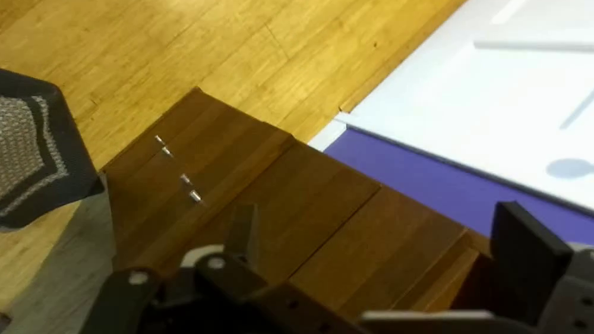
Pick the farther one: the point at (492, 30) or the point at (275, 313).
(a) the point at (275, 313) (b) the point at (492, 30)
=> b
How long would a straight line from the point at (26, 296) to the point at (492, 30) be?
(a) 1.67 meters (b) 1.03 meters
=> a
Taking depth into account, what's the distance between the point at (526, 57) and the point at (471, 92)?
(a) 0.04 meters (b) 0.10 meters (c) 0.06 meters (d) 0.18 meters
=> d
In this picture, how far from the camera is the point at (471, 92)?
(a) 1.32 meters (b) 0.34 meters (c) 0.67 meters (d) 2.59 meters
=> a
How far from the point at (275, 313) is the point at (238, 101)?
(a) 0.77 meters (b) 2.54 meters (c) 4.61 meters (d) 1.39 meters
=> d
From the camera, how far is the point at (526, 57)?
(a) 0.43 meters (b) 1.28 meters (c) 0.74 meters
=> b
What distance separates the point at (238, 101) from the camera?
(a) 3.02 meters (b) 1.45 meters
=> b
